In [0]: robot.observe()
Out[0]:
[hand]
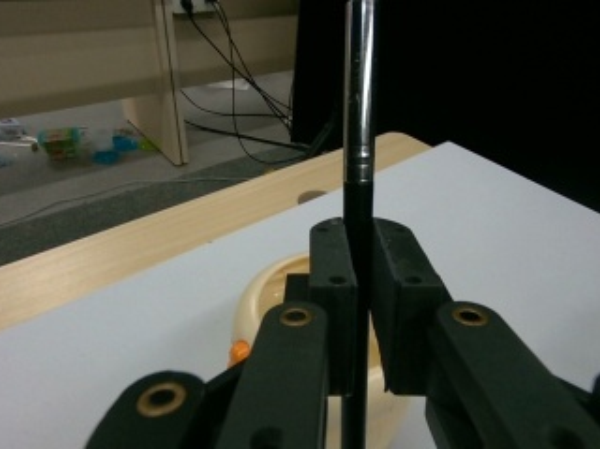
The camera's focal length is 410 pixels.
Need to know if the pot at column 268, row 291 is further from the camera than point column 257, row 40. no
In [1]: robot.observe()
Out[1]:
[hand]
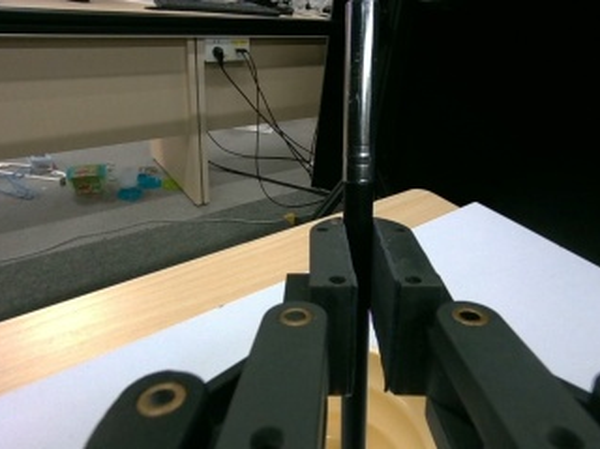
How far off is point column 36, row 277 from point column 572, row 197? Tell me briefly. 1.55 m or so.
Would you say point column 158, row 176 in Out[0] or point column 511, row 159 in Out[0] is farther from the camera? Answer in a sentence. I think point column 158, row 176 in Out[0].
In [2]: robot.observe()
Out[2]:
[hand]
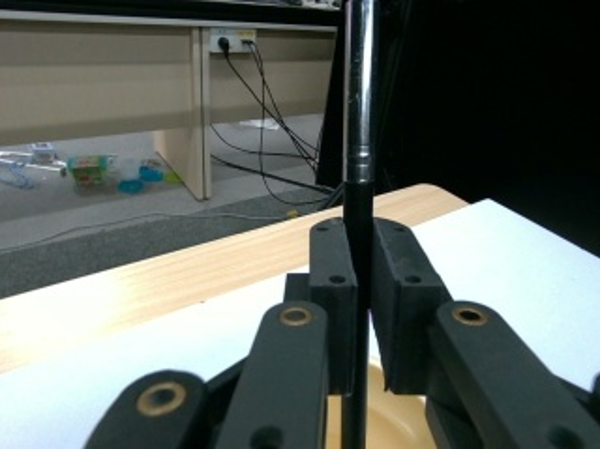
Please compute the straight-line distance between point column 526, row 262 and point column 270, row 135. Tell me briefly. About 2.08 m.
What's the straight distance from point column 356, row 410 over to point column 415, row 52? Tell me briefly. About 1.19 m apart.
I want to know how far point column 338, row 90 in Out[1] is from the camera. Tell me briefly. Close to 1.33 m.
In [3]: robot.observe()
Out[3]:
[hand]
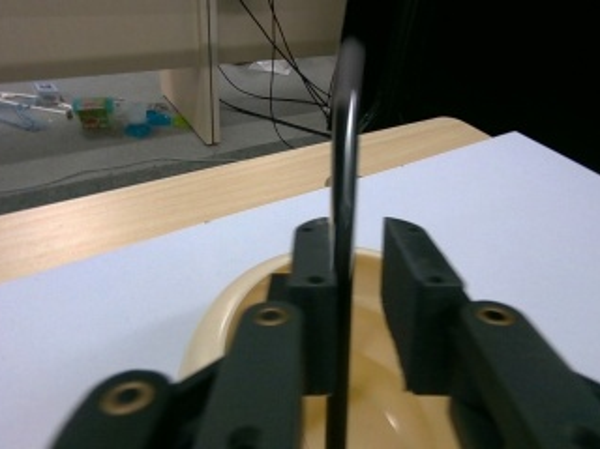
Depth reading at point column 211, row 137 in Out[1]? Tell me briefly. 2.38 m.
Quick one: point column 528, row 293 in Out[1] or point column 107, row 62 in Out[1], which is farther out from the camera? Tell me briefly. Point column 107, row 62 in Out[1].
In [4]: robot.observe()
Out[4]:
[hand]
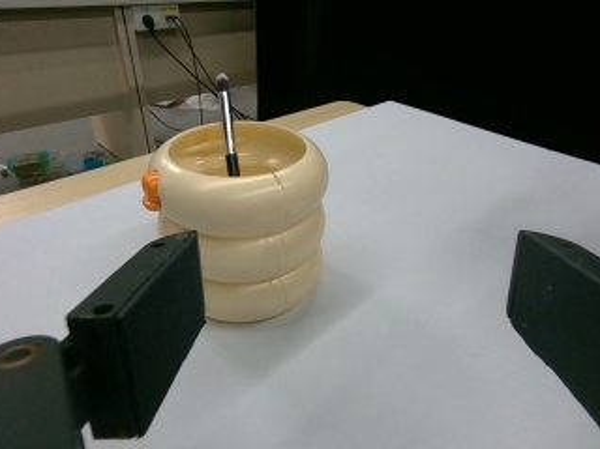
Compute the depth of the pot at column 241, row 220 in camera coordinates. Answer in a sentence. Its depth is about 0.21 m.
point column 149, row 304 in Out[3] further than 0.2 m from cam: yes
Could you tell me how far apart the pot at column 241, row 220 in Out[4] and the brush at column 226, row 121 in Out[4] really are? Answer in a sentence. The distance is about 0.08 m.
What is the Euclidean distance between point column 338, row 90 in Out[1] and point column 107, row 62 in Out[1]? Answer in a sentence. It's about 0.73 m.
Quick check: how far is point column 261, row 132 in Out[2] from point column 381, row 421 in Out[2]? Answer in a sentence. I'd say 2.23 m.
